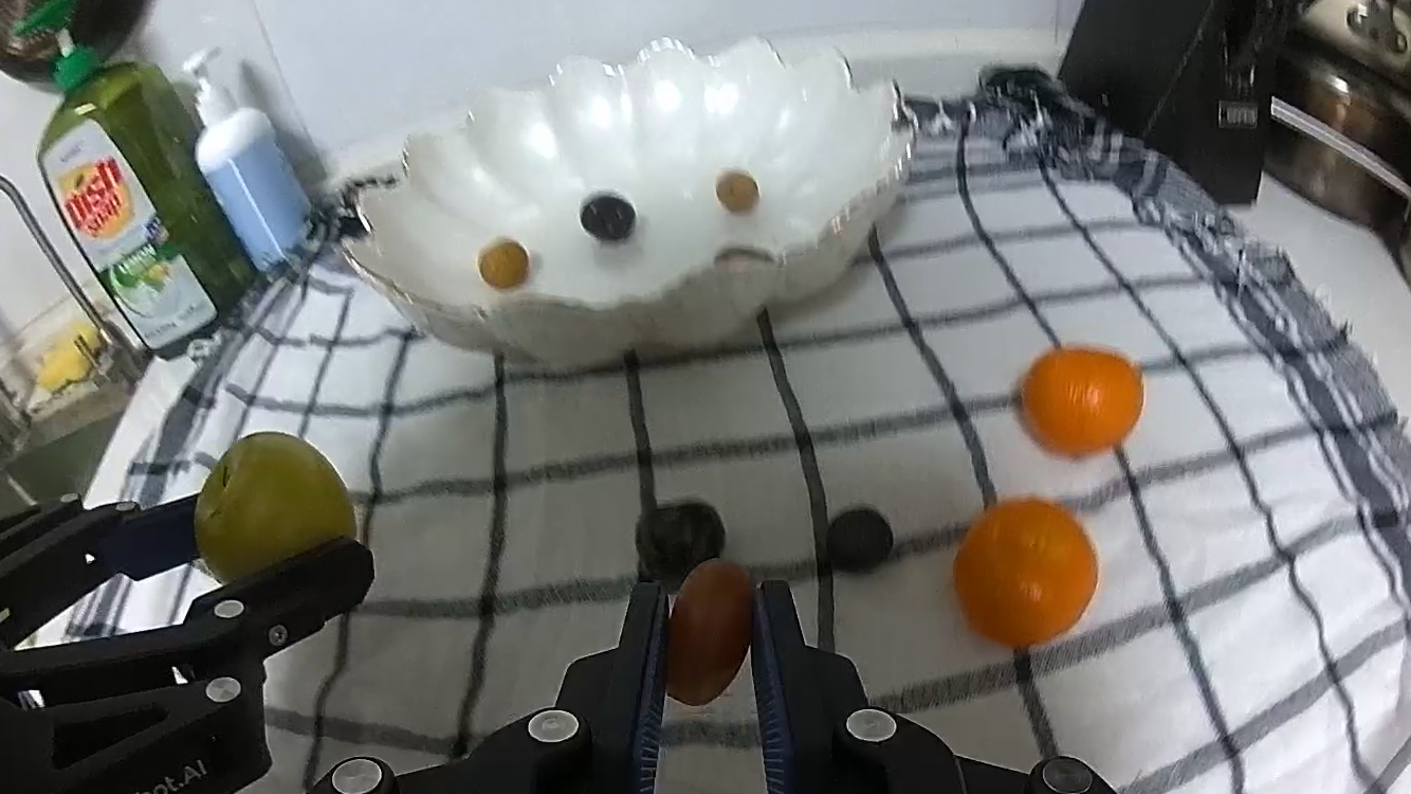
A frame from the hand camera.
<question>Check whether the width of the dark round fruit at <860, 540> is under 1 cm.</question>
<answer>no</answer>
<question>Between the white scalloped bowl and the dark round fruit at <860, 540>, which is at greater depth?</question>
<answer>white scalloped bowl</answer>
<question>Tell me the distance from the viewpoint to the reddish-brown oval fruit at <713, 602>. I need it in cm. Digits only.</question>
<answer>11.9</answer>
